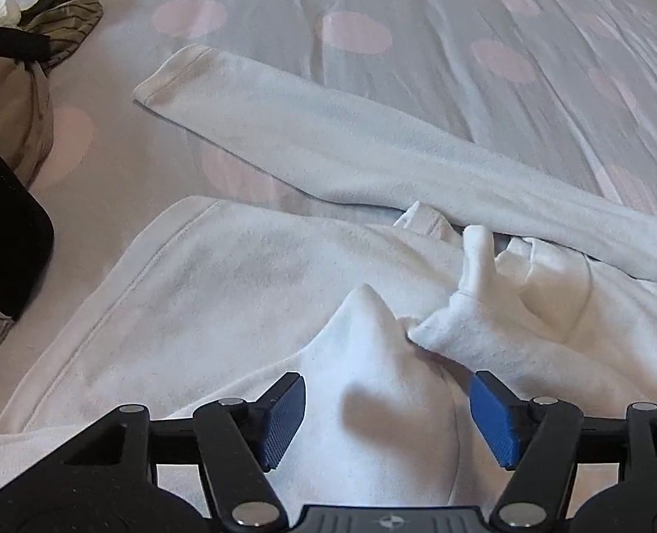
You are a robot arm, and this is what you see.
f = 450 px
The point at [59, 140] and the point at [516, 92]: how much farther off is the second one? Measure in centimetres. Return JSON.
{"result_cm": 9.3}
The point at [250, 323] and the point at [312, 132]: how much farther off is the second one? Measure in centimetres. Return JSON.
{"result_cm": 8.1}
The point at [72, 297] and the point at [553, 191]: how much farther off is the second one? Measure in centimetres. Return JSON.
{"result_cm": 6.5}
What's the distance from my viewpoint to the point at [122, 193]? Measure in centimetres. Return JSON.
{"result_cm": 25.3}
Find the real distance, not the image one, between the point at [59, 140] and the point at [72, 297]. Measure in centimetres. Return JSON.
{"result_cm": 12.7}
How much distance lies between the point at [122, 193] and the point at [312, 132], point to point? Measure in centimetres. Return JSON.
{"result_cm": 12.9}
